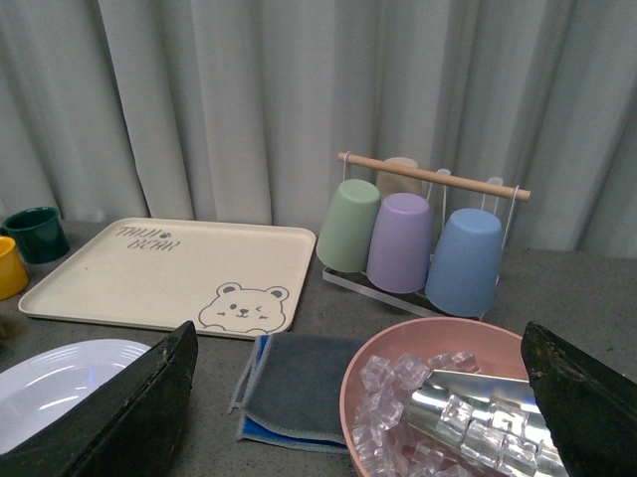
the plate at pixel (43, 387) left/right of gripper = Left.
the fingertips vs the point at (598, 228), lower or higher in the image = Lower.
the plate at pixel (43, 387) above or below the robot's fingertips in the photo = Below.
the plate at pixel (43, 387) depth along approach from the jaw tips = 20 cm.
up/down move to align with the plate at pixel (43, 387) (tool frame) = Down 26 cm.
